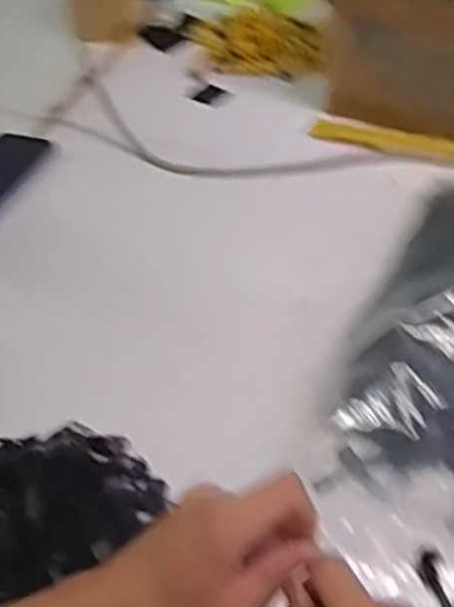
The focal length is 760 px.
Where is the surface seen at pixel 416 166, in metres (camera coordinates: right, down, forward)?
(0.178, -0.129, 0.707)

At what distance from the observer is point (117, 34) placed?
0.850 meters

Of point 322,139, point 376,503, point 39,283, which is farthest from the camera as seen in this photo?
point 322,139

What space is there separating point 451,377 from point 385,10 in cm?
36.7

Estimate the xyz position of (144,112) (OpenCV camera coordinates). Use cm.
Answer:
(-8.7, -20.3, 79.5)

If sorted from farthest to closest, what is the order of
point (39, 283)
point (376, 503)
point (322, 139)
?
point (322, 139)
point (39, 283)
point (376, 503)

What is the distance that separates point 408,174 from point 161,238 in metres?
0.237

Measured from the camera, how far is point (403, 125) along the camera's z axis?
2.405 ft

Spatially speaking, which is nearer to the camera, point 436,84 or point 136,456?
point 136,456

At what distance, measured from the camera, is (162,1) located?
92.0 centimetres

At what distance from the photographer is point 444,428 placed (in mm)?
511

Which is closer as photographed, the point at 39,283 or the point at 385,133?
the point at 39,283

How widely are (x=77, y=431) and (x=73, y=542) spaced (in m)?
0.093

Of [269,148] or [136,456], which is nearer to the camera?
[136,456]

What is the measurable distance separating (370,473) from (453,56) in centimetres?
37.9

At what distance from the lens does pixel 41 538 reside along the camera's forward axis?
1.521ft

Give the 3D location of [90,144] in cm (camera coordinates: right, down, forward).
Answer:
(-13.3, -15.6, 73.1)

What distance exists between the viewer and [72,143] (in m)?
0.736

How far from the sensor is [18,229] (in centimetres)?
67.4

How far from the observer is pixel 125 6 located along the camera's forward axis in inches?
33.27

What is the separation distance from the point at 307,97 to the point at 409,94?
10.9cm

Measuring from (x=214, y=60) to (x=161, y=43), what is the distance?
0.271ft

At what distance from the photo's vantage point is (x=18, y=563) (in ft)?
1.499
